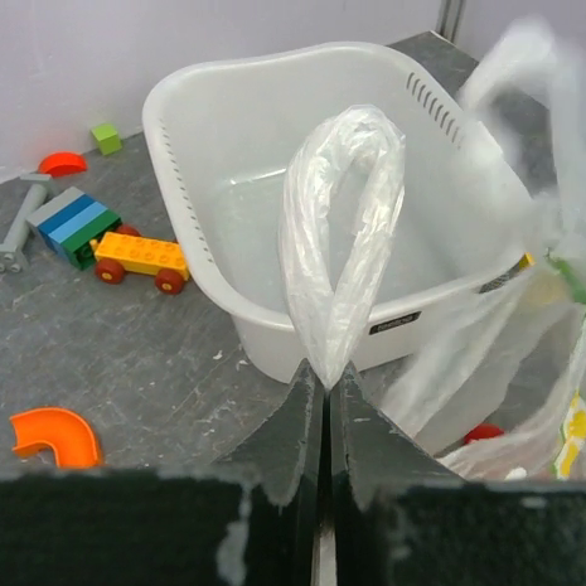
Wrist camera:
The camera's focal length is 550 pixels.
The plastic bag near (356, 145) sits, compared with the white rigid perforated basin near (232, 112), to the right in the photo.
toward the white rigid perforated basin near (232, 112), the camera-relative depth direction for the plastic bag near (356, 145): farther
